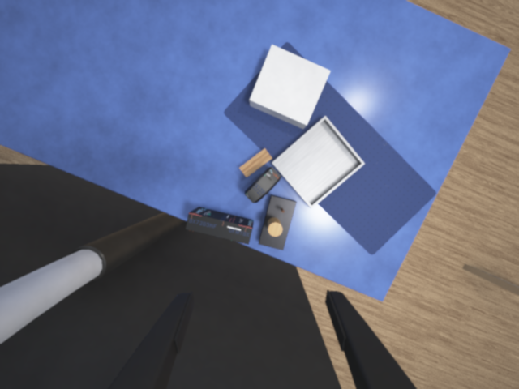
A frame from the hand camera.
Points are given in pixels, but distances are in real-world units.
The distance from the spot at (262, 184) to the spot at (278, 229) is 0.102 metres.
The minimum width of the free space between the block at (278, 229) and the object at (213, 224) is 0.023 metres.
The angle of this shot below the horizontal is 84 degrees.
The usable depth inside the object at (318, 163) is 0.016 metres.
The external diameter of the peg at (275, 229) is 0.030 metres.
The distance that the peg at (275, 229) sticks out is 0.052 metres.
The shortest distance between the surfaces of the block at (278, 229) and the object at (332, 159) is 0.015 metres.
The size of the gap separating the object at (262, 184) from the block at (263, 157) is 0.013 metres.
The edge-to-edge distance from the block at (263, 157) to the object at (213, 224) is 0.095 metres.
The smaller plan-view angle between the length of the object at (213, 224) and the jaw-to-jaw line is 14 degrees.
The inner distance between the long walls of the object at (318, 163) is 0.129 metres.
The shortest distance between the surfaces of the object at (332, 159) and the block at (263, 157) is 0.007 metres.
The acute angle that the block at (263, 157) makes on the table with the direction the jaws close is 36 degrees.
